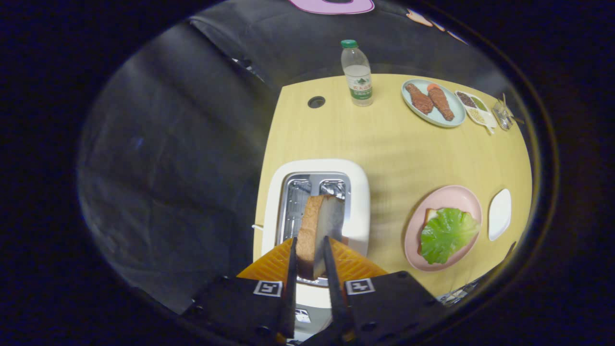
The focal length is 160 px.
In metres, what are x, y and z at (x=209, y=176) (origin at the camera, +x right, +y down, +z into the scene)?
(-0.359, -0.012, 0.474)

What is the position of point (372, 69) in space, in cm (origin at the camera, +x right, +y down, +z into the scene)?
(25.3, -51.9, 46.0)

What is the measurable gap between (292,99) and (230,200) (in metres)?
0.49

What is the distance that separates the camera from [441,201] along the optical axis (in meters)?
0.24

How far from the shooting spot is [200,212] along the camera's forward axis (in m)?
0.45

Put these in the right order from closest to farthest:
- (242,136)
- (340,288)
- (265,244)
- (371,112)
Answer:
(340,288)
(265,244)
(371,112)
(242,136)

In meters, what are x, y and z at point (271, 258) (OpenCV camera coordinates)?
(-0.030, 0.068, 0.102)

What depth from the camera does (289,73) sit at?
1.655 ft

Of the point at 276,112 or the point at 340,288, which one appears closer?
the point at 340,288

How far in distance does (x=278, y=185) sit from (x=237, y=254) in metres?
0.58

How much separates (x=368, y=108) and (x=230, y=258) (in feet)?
2.65

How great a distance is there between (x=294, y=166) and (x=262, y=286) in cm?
16.3

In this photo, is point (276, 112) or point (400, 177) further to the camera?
point (276, 112)

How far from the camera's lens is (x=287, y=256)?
4.20 inches

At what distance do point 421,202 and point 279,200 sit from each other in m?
0.28

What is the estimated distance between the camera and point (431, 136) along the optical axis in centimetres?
29.5

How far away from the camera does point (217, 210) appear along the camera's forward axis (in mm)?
510

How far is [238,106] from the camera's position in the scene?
505mm

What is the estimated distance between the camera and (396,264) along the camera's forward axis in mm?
246

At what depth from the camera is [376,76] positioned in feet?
1.32

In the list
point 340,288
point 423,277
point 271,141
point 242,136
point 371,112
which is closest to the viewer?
point 340,288

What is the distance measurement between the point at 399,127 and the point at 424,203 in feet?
0.72

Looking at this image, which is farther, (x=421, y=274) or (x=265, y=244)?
(x=421, y=274)
